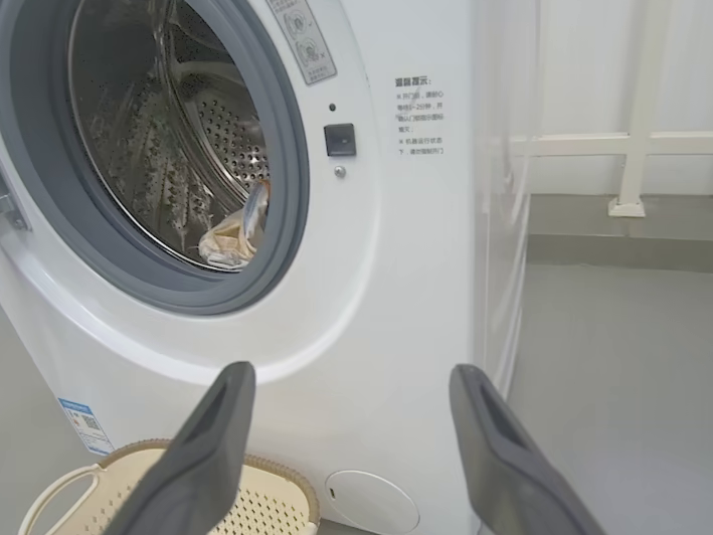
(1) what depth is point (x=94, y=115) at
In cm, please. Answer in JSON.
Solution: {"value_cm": 60.1}
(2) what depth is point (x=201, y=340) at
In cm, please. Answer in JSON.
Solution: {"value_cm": 52.7}
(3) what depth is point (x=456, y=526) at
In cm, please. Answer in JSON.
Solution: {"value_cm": 49.2}
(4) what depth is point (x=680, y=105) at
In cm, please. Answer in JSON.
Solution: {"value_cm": 113.9}
